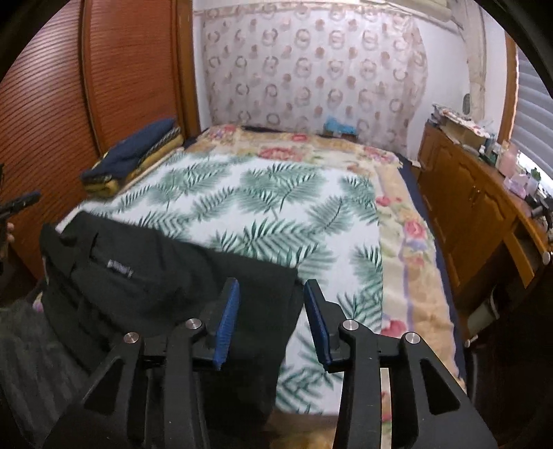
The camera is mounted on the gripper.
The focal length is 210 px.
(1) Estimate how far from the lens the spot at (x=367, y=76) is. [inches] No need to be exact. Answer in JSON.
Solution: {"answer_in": 57}
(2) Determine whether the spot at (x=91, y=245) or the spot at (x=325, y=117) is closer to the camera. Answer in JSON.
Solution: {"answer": "spot at (x=91, y=245)"}
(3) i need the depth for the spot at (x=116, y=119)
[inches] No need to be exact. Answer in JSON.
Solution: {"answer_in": 31}
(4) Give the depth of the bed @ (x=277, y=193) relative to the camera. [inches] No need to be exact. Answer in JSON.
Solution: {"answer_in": 15}
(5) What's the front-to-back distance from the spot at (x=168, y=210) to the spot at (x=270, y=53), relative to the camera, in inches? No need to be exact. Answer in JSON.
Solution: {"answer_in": 47}
